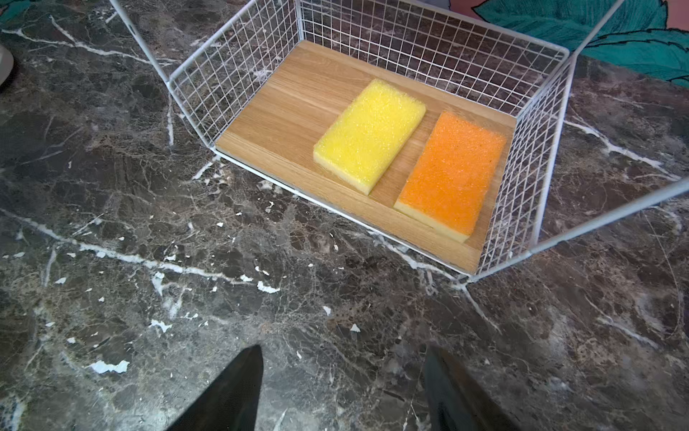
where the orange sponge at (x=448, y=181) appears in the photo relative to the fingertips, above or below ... above
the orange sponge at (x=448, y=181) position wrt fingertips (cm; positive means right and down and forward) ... 10, -2, 16
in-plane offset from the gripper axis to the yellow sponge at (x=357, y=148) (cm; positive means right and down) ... 2, -4
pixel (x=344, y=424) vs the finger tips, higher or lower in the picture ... lower
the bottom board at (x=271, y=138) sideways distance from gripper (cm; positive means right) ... -7
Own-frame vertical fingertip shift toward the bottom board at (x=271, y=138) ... up
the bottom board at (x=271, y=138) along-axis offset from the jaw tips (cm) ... 22
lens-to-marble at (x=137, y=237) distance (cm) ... 24
